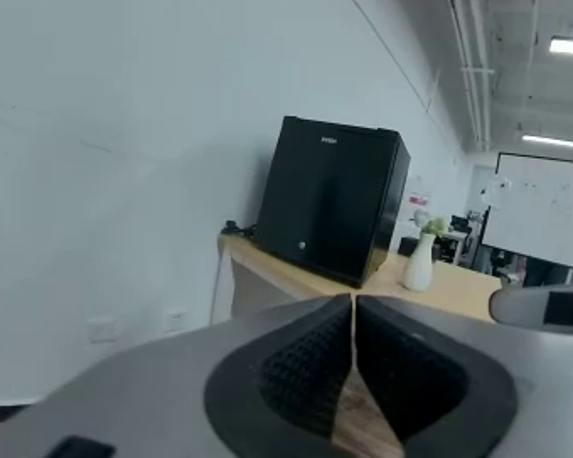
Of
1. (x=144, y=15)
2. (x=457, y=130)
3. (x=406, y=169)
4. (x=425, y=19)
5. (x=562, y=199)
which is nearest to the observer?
(x=144, y=15)

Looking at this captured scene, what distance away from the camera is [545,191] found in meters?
1.470

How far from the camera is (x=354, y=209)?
0.739m

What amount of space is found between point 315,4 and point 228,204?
106.0cm

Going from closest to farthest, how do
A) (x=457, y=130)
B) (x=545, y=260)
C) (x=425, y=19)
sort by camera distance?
(x=545, y=260) → (x=425, y=19) → (x=457, y=130)

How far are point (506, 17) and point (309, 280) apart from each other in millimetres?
3926

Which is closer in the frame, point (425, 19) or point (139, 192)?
point (139, 192)

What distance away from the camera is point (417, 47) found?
1820mm

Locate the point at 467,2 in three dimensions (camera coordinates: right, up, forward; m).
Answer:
(1.417, 1.843, 1.194)

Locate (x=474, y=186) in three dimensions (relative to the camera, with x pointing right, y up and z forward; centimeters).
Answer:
(407.2, 79.4, 452.6)

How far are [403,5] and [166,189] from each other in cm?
227.8

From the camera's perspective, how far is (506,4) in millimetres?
1493

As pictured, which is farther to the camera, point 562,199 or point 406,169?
point 562,199

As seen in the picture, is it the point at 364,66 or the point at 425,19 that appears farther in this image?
the point at 425,19

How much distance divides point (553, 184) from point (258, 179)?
238.8cm

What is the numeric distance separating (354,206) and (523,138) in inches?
222.29

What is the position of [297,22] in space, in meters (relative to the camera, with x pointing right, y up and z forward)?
(0.003, 0.936, 0.935)

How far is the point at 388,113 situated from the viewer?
1.756 metres

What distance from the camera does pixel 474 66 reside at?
195.9cm

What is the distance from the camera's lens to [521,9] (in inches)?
56.06

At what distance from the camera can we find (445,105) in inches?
112.72

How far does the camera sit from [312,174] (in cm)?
80.3

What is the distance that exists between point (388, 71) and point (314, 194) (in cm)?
149.7
